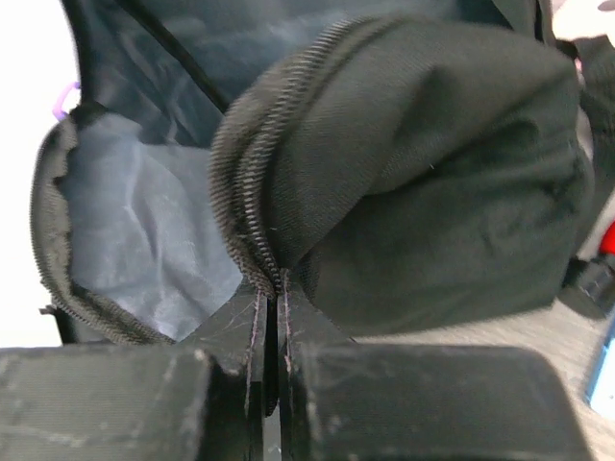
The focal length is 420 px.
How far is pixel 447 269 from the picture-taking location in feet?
0.87

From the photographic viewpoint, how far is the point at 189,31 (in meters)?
0.28

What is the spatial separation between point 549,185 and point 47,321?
13.94 inches

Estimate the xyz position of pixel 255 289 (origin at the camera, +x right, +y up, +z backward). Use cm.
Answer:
(-1.5, -1.7, -11.7)

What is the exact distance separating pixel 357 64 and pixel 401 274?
0.17 metres

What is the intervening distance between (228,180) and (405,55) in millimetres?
73

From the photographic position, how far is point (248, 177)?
0.346 feet

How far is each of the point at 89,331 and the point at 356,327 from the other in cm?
20.0

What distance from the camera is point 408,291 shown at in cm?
27.4

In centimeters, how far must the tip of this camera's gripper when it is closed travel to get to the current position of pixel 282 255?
3.2

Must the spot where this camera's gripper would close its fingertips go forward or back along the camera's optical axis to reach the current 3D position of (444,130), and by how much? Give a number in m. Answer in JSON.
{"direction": "forward", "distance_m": 0.027}

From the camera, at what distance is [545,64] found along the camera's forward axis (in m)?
0.19

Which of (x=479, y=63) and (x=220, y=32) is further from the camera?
(x=220, y=32)

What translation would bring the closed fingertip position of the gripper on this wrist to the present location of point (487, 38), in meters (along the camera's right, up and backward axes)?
(0.085, 0.095, -0.022)

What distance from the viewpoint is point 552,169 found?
0.23 m

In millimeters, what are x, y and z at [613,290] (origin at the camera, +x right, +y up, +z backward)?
(204, -40, -288)

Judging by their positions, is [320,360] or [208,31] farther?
[208,31]

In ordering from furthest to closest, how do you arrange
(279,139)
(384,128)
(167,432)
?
(384,128) → (279,139) → (167,432)

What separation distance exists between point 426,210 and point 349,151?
0.13m

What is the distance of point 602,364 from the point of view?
0.28 meters

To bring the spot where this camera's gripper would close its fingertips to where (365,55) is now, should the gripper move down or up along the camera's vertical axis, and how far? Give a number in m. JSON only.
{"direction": "up", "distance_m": 0.069}

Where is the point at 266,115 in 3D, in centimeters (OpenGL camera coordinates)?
(-1.0, 2.9, -10.5)

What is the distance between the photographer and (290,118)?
0.354 ft

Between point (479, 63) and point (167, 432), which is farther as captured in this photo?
point (479, 63)

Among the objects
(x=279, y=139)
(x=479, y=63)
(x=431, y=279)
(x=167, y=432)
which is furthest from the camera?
(x=431, y=279)

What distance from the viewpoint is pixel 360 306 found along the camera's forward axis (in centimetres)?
28.2

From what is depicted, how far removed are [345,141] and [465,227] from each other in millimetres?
154
